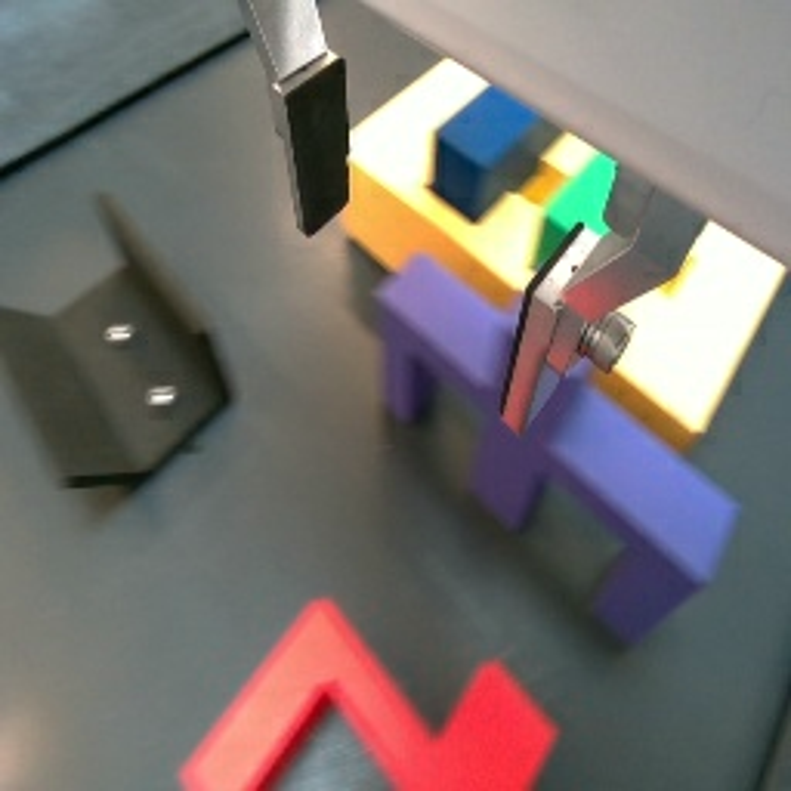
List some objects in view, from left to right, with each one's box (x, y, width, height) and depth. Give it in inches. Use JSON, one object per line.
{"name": "black metal bracket", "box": [0, 195, 229, 293], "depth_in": 11.2}
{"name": "red zigzag block", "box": [179, 599, 377, 192], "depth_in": 7.0}
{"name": "yellow block", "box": [343, 62, 253, 244], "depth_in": 11.4}
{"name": "purple E-shaped block", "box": [377, 256, 361, 387], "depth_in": 6.9}
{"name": "blue block", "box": [377, 253, 139, 167], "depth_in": 8.5}
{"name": "blue block", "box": [433, 87, 126, 132], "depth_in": 10.1}
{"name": "blue block", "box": [473, 365, 265, 278], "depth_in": 6.9}
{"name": "green block", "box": [535, 154, 80, 115], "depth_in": 9.2}
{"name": "yellow block", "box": [596, 222, 189, 229], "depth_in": 9.1}

